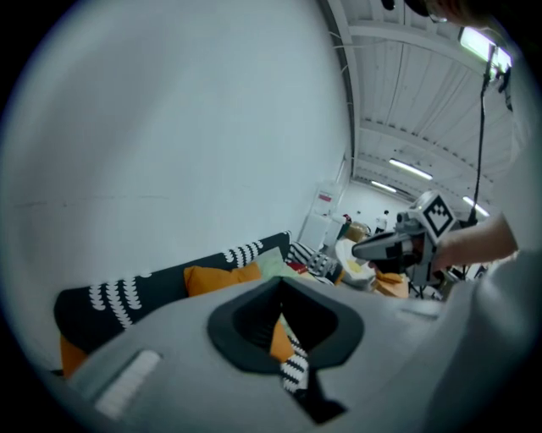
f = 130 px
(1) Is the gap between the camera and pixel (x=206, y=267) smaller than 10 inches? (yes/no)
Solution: no
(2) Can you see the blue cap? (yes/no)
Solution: no
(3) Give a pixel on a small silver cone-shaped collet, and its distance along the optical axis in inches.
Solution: There isn't a small silver cone-shaped collet in this view.
